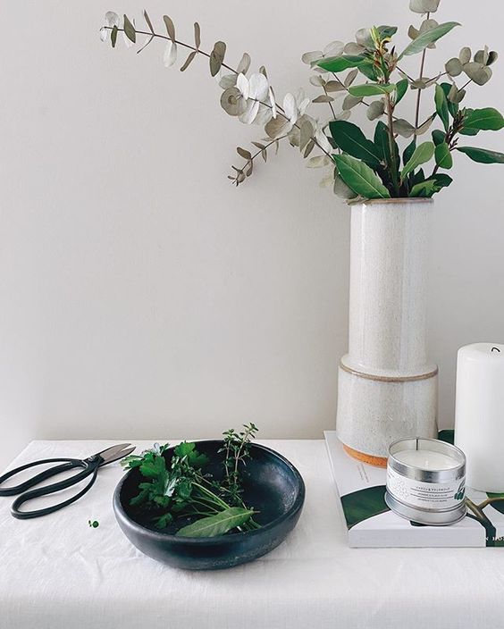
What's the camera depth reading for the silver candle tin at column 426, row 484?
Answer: 31.3 inches
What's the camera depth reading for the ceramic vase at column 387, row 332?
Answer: 35.4 inches
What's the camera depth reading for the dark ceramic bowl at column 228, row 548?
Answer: 29.4 inches
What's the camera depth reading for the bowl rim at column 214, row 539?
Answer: 29.4 inches
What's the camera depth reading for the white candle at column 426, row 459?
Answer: 33.1 inches
